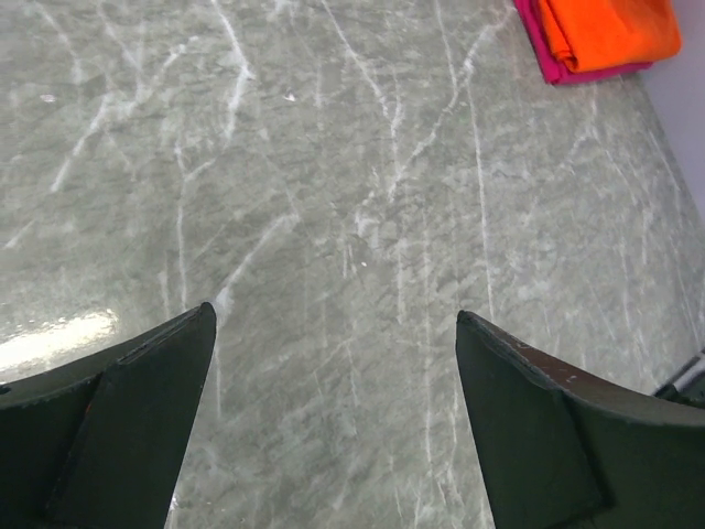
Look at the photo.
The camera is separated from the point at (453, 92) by 18 inches.
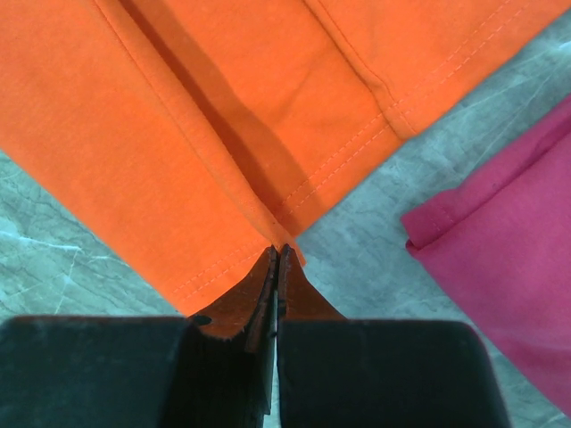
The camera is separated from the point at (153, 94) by 6 inches.
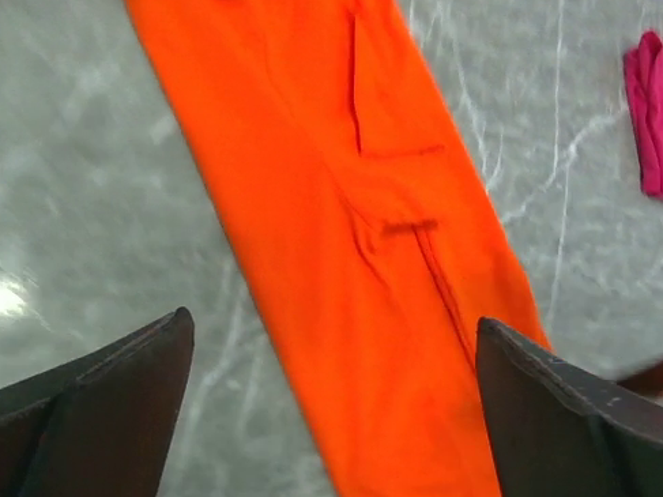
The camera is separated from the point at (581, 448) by 3 inches.
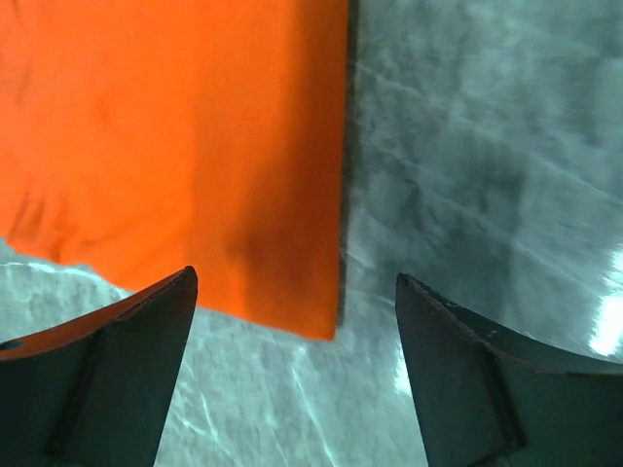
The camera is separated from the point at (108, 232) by 8 inches.
